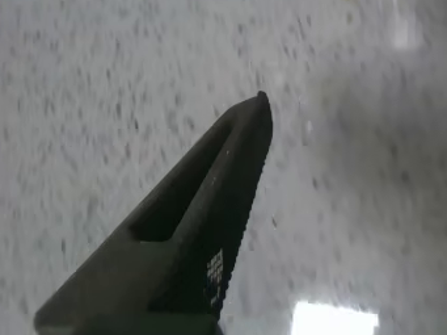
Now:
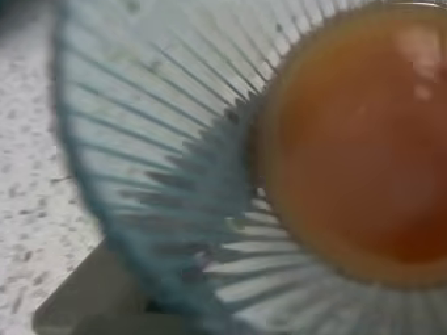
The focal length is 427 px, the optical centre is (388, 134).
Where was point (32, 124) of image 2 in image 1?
out of view
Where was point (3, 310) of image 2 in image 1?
out of view
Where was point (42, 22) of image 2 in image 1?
out of view
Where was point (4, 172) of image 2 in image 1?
out of view
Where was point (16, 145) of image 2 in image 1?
out of view
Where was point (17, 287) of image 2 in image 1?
out of view
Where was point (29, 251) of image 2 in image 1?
out of view
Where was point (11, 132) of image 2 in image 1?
out of view
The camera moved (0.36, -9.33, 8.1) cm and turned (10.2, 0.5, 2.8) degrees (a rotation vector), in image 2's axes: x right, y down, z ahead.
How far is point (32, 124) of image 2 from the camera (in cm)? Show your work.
In image 1: out of view, so can't triangulate
Estimated depth ≈ 16.3 cm
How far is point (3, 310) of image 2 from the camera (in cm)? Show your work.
In image 1: out of view, so can't triangulate
Estimated depth ≈ 14.3 cm
